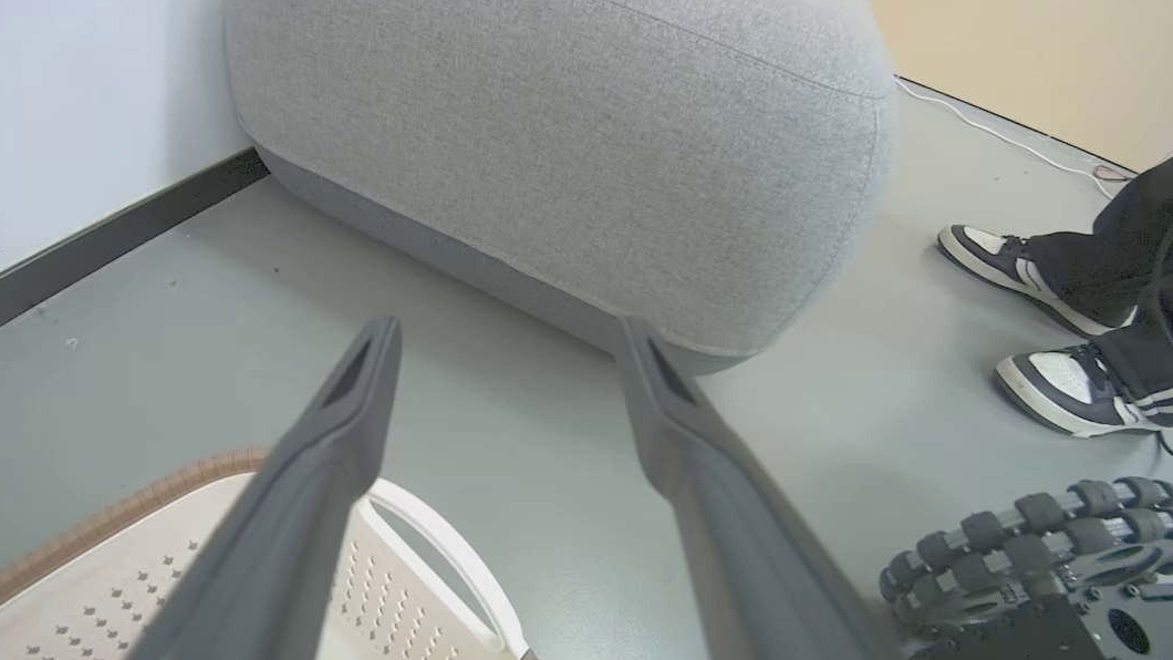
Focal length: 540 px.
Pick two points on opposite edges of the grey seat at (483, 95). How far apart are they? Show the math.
Real size ~ 54.5 cm
Edges: (224, 39), (885, 184)
Size in pixels = sqrt((885 - 224)**2 + (184 - 39)**2) = 677 px
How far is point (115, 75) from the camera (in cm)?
45.0
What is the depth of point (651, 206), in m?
0.38
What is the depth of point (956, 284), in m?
0.84
